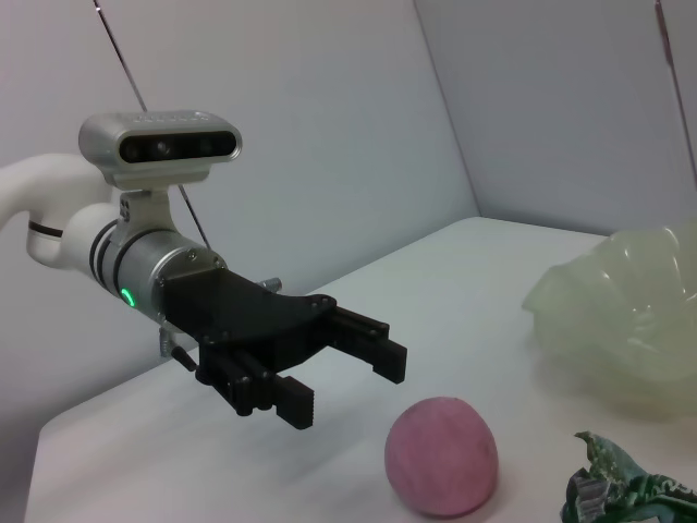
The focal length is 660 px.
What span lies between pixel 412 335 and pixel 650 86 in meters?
0.30

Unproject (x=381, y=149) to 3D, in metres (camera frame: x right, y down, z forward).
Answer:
(0.034, -0.150, 0.873)

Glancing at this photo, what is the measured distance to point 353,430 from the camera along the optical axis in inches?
20.05

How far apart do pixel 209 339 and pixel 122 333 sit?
1.629 feet

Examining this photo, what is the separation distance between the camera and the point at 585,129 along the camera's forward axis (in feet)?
2.15

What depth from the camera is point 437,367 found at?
55.6 centimetres

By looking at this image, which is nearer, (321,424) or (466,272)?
(321,424)

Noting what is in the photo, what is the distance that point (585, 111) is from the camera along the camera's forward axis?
0.64m

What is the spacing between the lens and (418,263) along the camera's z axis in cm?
81.9

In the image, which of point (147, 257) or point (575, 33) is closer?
point (147, 257)

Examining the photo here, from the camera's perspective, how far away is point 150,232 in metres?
0.42

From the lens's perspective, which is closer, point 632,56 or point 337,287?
point 632,56

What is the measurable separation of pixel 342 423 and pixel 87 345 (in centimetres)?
39.0

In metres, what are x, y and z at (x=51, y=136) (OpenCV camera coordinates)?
(-0.329, -0.137, 0.720)

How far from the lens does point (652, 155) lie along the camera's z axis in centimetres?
58.9

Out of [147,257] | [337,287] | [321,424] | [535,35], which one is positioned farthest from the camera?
[337,287]

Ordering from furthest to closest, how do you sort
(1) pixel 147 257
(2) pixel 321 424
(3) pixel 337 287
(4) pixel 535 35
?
1. (3) pixel 337 287
2. (4) pixel 535 35
3. (2) pixel 321 424
4. (1) pixel 147 257

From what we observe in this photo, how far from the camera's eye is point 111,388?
30.83 inches

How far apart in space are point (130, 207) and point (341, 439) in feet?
0.76

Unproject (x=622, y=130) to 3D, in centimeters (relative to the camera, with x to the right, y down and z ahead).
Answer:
(24.4, -12.2, 60.9)

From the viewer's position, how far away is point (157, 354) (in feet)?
2.65

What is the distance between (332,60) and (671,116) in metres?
0.42

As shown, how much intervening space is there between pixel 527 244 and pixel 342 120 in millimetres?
283
